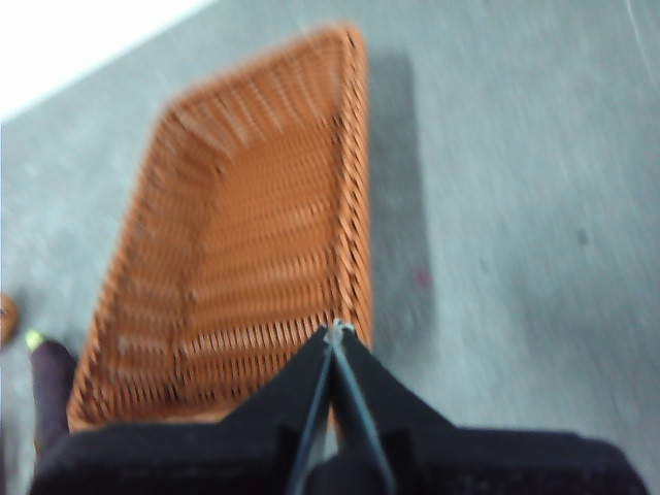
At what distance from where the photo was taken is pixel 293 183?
0.36 meters

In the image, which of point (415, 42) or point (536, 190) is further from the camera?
point (415, 42)

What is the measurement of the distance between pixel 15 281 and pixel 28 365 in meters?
0.12

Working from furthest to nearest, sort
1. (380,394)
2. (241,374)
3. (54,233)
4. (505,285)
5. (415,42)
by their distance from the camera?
(54,233), (415,42), (241,374), (505,285), (380,394)

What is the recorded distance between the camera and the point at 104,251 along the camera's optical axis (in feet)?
1.46

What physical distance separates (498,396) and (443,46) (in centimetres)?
27.6

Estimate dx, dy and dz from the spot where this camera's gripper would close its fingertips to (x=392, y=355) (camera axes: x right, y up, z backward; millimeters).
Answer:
(31, -37, -135)

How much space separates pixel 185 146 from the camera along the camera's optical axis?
1.232ft

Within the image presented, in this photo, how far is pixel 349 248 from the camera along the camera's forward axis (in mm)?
238

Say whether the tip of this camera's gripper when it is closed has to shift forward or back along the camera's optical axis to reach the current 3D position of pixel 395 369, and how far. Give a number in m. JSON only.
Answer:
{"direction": "forward", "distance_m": 0.130}

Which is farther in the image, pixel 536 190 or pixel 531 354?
pixel 536 190

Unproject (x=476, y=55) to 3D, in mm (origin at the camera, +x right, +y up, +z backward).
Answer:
(106, 146, -356)

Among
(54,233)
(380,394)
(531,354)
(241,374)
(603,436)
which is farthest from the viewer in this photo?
(54,233)

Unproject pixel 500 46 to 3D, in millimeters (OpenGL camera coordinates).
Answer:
(121, 149, -349)

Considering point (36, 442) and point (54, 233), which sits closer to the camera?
point (36, 442)

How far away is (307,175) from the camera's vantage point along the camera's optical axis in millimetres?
360

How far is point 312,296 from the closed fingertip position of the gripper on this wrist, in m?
0.17

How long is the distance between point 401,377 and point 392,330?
0.093 feet

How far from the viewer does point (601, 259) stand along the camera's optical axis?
245mm

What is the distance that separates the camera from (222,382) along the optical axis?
300mm

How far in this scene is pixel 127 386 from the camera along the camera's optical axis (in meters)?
0.29

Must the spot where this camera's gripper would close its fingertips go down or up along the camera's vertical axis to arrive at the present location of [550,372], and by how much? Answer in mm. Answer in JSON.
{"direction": "down", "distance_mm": 36}

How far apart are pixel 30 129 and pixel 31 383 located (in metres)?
0.44

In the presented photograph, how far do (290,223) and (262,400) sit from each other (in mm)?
261

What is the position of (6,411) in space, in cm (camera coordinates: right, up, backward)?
(-28.5, -14.3, -39.8)

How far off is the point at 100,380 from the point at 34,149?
1.646ft

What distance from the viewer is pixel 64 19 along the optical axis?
0.65 metres
